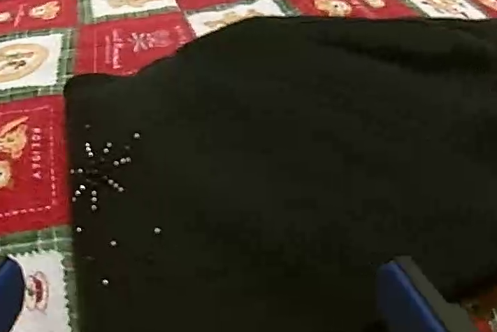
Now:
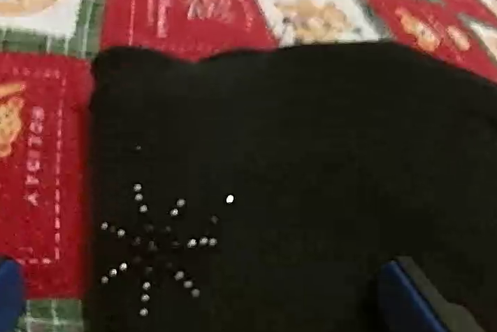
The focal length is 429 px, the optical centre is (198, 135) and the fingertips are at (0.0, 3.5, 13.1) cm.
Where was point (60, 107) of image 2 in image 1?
[50, 124]
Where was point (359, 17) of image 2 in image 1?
[276, 11]
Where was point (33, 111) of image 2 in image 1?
[33, 129]
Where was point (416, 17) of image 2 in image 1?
out of view
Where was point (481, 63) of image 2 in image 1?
[394, 12]
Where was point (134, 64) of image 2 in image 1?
[83, 83]
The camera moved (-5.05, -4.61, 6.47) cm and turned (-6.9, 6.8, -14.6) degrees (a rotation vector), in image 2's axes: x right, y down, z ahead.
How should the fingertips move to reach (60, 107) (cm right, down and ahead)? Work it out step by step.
Match in image 1: (50, 124)
Lens distortion: small
With the camera's turn undone = (50, 124) rotated by (6.9, -6.8, 14.6) degrees = (3, 24)
Disparity in y = 24 - 107 = -83 px
Pixels from centre = 24 - 135 = -111 px
Depth = (focal length · move down - pixels from centre · move ahead) / disparity = (429 · (-4.61) - (-111) · 6.47) / (-83) = (-1977.69 - (-718.17)) / (-83) = -1259.52 / (-83) = 15.2 cm
Right of the camera ≈ -5.1 cm
Down from the camera ≈ -1.0 cm
Offset = (right, down, depth) - fingertips = (-5.1, -1.0, 15.2) - (0.0, 3.5, 13.1) = (-5.1, -4.5, 2.1) cm
If I closed now, would that point be between the fingertips? no
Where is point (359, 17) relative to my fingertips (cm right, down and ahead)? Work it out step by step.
Match in image 1: (276, 11)
Lens distortion: too large to triangulate
Depth by eye ≈ 24.9 cm
Right of the camera ≈ 10.2 cm
Down from the camera ≈ -7.4 cm
Offset = (right, down, depth) - fingertips = (10.2, -7.4, 24.9) - (0.0, 3.5, 13.1) = (10.2, -10.9, 11.8) cm
If I closed now, would that point be between the fingertips? no
